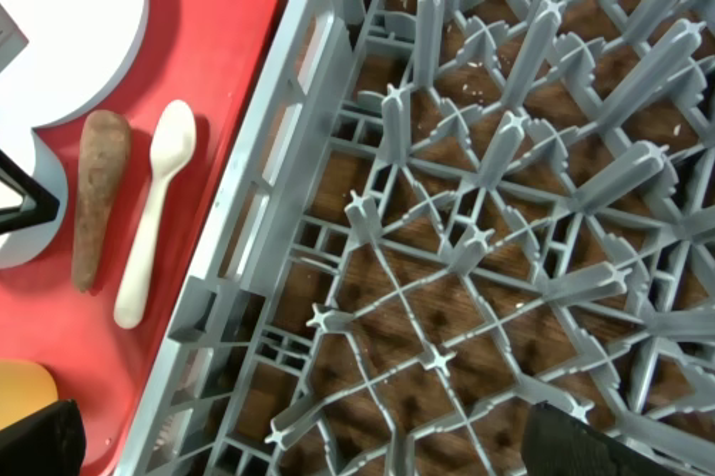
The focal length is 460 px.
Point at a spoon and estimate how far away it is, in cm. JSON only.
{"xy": [175, 128], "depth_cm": 32.0}
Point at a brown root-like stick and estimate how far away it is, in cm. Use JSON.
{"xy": [106, 128], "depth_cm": 31.2}
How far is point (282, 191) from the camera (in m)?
0.253
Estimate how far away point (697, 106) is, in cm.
25.3
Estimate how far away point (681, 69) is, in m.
0.240
